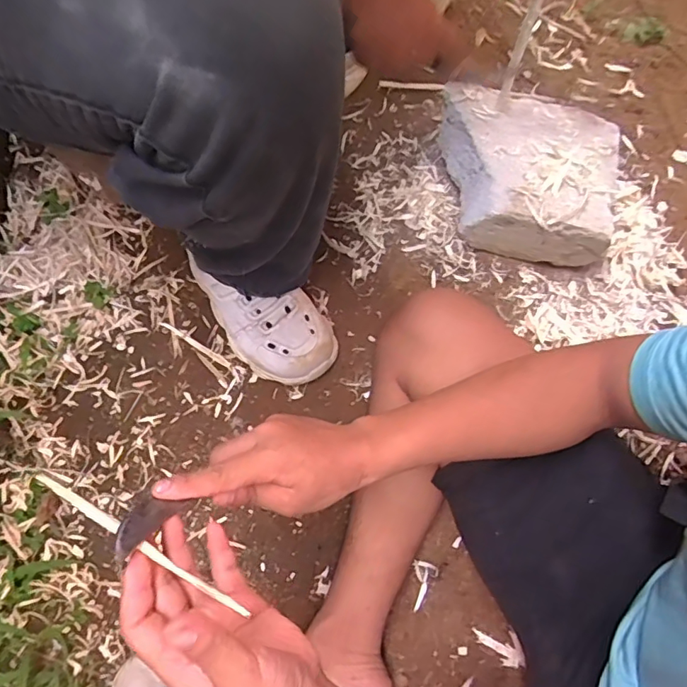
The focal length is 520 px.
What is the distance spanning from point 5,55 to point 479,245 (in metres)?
0.481

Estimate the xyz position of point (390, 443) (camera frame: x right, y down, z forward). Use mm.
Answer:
(37, 79, 399)

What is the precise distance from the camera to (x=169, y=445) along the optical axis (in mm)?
647

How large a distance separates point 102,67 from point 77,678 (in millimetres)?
629

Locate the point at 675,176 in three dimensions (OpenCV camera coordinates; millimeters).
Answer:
(521, -261, 822)

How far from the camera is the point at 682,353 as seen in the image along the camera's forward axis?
0.350 m

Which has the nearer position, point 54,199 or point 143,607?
point 143,607

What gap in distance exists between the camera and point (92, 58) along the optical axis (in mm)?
285

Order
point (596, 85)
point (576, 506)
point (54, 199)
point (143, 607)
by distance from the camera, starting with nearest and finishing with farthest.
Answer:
1. point (143, 607)
2. point (576, 506)
3. point (54, 199)
4. point (596, 85)

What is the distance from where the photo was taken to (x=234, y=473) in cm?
35.7

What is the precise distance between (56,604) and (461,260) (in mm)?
632

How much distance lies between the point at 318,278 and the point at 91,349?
1.044ft

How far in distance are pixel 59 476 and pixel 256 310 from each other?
31.9cm

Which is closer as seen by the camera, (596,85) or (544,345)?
(544,345)

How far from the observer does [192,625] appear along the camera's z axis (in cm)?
24.7

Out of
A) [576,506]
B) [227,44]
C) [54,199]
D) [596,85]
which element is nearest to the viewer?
[227,44]

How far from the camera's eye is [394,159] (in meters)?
0.740

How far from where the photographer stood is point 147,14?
0.259 meters

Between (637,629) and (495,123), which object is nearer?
(637,629)

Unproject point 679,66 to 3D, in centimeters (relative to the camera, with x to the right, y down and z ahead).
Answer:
(61.0, -50.0, 95.8)

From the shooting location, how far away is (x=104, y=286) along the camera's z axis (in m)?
0.720

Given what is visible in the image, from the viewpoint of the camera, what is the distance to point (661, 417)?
358 mm

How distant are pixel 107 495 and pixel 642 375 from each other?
1.935 ft
